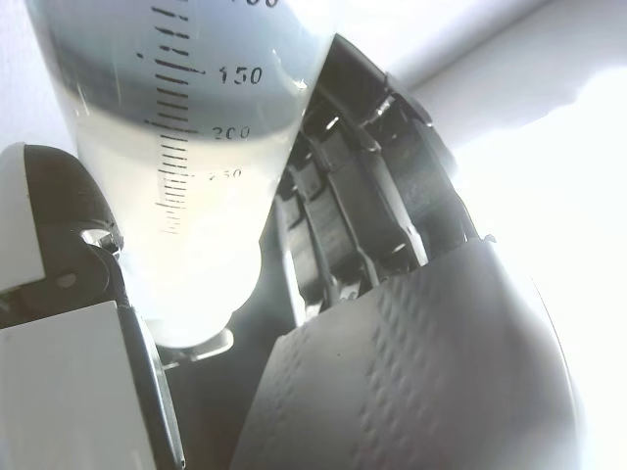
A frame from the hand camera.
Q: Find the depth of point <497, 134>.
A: ~34.2 centimeters
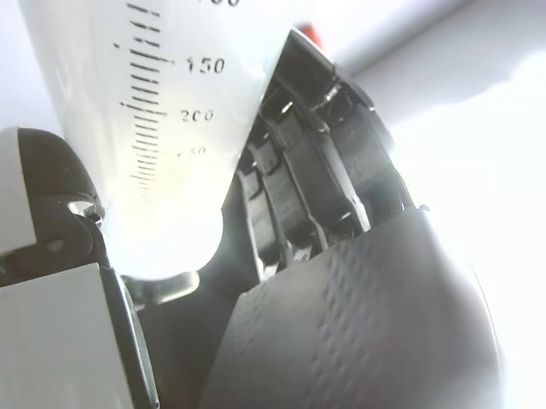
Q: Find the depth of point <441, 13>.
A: ~32.1 centimeters
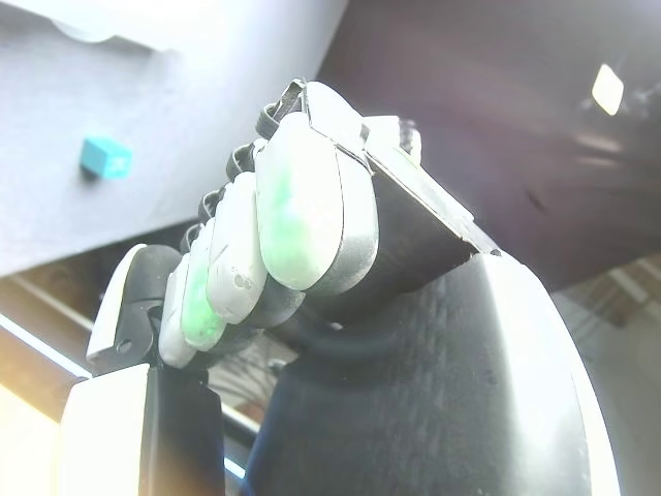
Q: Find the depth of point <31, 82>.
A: ~26.3 centimeters
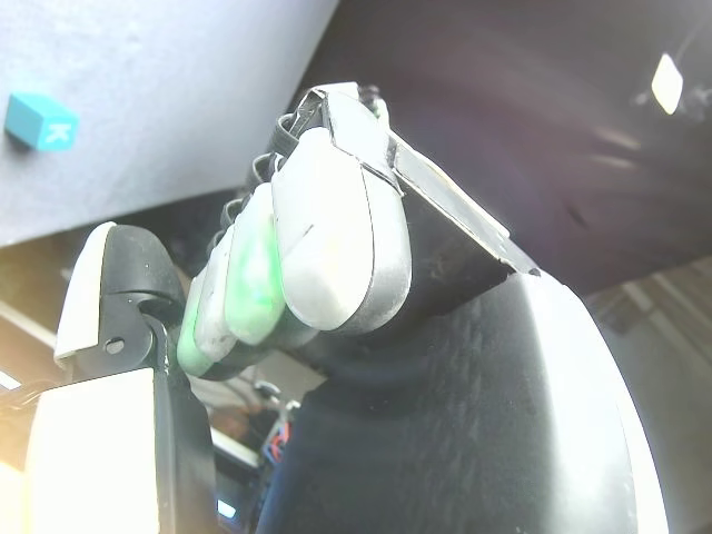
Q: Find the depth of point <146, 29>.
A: ~32.9 centimeters
